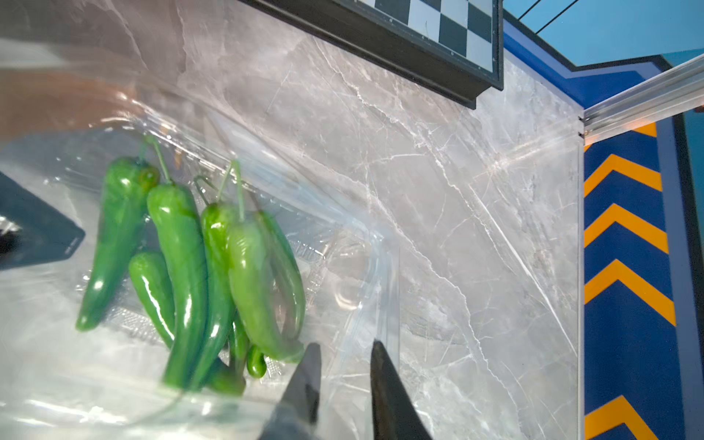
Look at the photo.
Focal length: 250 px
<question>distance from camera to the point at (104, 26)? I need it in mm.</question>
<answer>180 millimeters</answer>
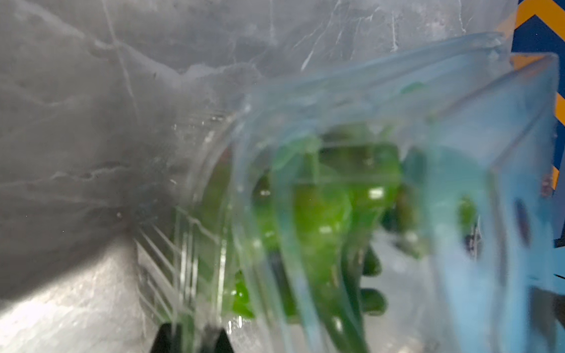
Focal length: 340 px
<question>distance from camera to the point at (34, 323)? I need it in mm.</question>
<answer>88 millimeters</answer>
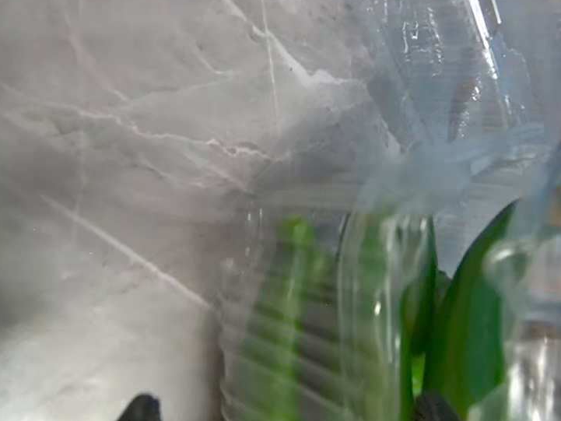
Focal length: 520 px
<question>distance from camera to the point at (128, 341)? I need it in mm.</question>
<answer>134 millimeters</answer>
